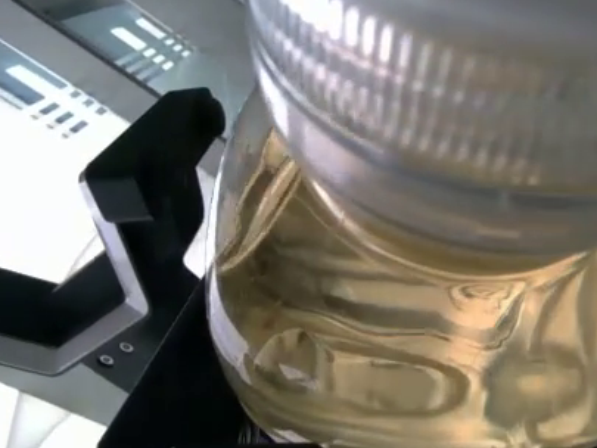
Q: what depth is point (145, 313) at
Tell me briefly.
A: About 27.1 centimetres from the camera.
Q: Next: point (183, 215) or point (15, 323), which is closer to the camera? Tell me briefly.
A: Point (183, 215), by the look of it.
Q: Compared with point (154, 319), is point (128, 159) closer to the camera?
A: yes
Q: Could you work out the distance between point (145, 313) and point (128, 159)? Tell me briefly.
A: Around 9.9 centimetres, point to point.
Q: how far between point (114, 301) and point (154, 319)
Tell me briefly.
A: 2.5 centimetres
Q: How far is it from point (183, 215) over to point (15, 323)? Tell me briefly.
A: I get 13.9 centimetres.
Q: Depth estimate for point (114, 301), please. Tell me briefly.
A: The camera is 28.3 centimetres from point (114, 301).
